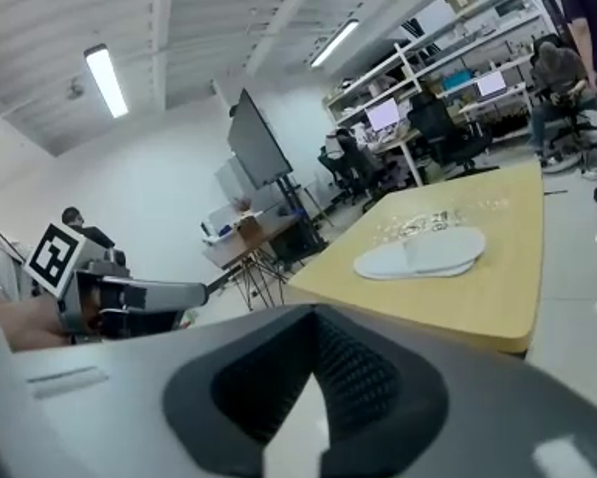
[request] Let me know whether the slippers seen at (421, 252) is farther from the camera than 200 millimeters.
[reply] yep
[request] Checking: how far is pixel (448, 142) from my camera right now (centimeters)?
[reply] 194.7 centimeters
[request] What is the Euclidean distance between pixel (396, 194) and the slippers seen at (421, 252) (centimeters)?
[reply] 53.4 centimeters
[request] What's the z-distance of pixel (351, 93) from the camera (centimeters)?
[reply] 383.7 centimeters
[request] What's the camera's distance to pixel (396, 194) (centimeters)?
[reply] 91.9 centimeters
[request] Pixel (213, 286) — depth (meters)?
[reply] 3.215 meters
